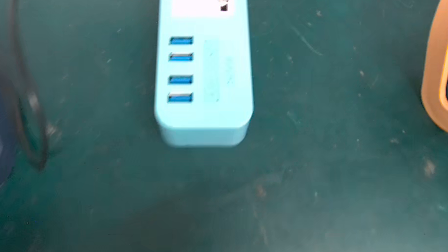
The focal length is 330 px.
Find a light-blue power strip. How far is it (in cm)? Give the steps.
Pixel: (205, 72)
Edge pixels: (159, 23), (248, 23)
Size in the image = 248 - 159 = 89 px
Physical size ≈ 4.7 cm
Depth = focal length × physical size / size in the image = 330 × 4.7 / 89 = 17.4 cm
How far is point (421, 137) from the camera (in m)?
0.18
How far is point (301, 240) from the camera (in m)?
0.17
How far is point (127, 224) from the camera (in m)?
0.17
